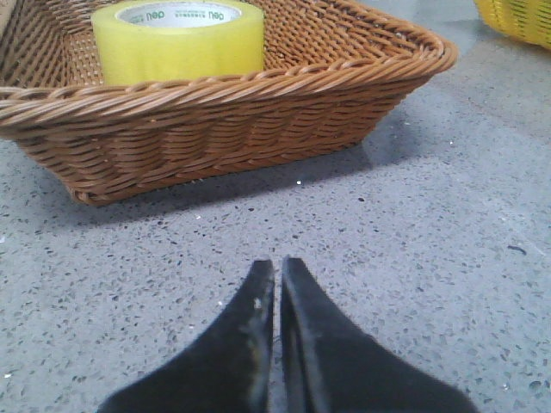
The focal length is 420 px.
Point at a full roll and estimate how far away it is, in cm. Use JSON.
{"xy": [179, 38], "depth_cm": 23.5}
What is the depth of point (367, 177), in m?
0.242
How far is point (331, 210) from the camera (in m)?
0.217
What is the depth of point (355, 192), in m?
0.230
